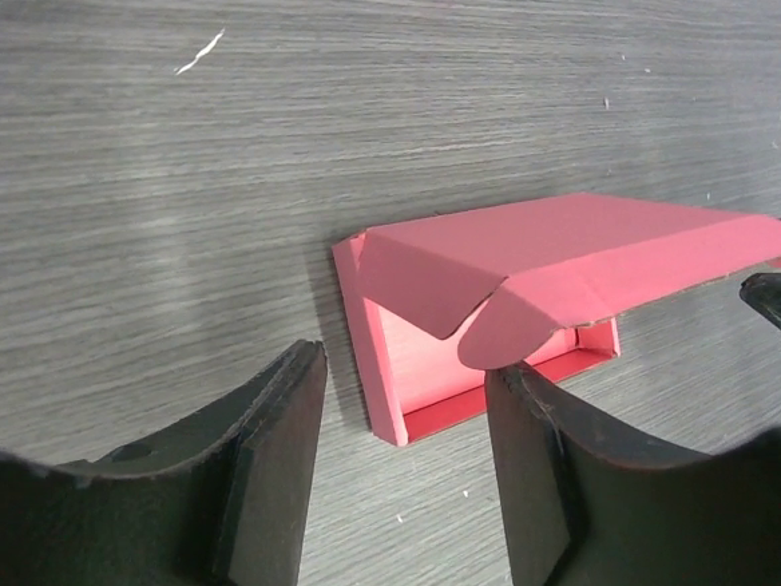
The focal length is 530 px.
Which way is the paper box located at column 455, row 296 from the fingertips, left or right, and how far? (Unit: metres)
right: 0.014 m

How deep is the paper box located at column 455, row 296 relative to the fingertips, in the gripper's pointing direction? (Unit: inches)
0.5 in

